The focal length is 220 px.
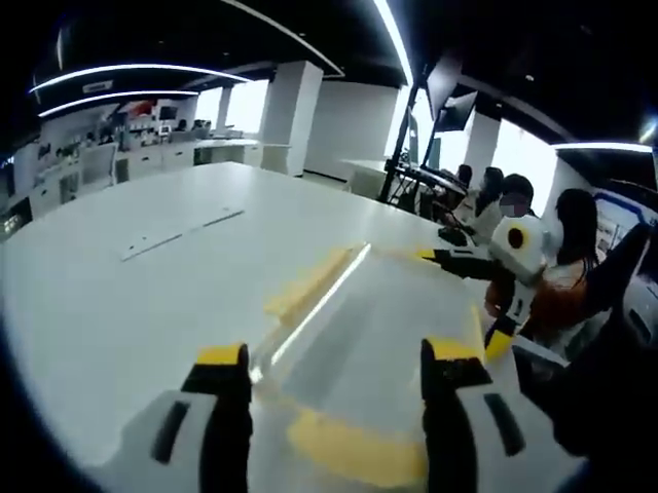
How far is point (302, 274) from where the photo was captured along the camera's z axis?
30.3 cm

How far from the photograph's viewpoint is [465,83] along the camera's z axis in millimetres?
2500

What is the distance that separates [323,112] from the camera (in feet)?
14.01

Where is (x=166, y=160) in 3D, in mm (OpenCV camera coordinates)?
(-1655, -844, 1556)

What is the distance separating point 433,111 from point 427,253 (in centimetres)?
91.1

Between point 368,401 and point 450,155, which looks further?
point 450,155

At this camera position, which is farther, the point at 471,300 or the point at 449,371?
the point at 471,300

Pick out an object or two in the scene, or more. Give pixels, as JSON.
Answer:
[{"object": "side latch", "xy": [308, 288]}, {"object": "white table", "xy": [123, 299]}]

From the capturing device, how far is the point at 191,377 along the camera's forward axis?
6.0cm

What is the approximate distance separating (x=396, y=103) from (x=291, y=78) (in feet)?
7.09

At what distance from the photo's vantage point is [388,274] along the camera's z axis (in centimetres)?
34.5

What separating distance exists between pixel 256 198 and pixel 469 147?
464.0cm

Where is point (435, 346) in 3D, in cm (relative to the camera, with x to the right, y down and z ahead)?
(5.2, 5.1, 9.2)

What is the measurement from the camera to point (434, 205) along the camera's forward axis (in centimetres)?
206.8

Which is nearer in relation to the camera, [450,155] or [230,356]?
[230,356]

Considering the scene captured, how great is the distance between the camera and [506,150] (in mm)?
3074

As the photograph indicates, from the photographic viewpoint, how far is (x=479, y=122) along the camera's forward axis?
125.15 inches

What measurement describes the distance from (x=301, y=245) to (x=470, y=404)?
13.67 inches
